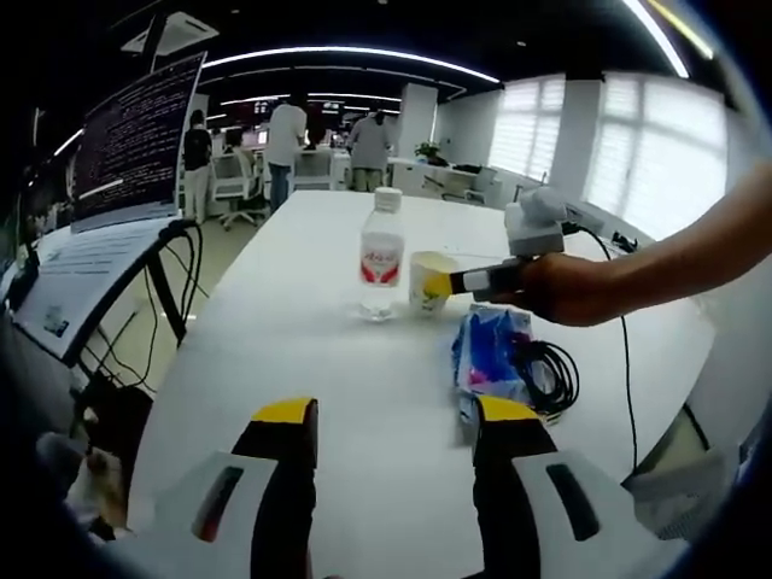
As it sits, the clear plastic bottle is 17 centimeters tall.
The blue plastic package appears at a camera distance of 30 centimeters.
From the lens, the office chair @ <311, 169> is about 231 centimeters away.
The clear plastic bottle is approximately 5 centimeters in width.
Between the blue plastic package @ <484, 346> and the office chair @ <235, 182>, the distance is 292 centimeters.
